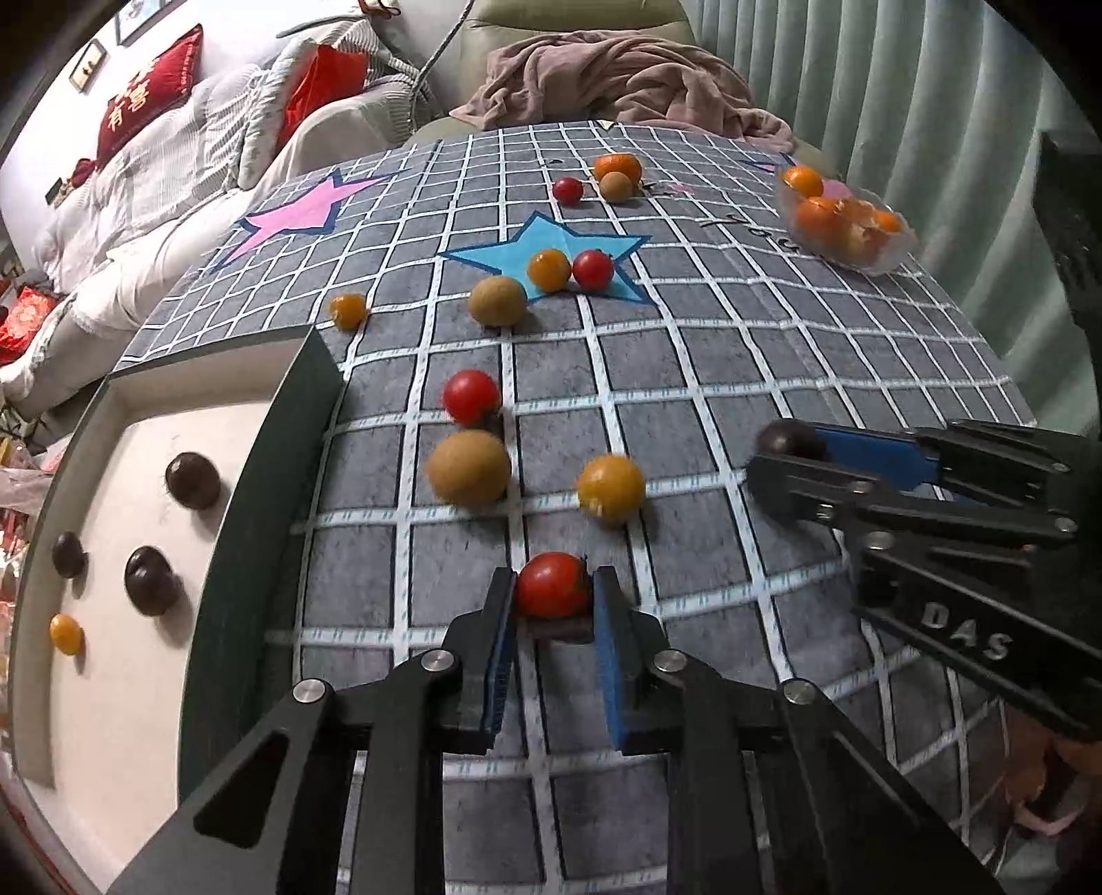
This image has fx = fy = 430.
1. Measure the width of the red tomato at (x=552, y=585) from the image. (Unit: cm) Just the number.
2.0
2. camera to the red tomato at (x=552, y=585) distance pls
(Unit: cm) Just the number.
11.3
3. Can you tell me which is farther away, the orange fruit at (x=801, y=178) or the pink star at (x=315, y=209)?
pink star
